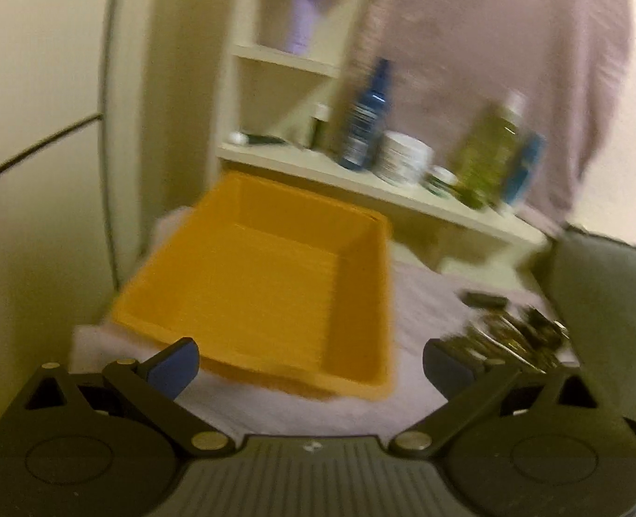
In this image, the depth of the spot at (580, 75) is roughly 338 millimetres.
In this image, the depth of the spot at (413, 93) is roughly 409 millimetres.
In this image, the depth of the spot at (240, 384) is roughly 263 millimetres.
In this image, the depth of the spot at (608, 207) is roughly 498 millimetres.
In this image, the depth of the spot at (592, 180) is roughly 473 millimetres.
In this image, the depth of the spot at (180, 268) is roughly 302 millimetres.
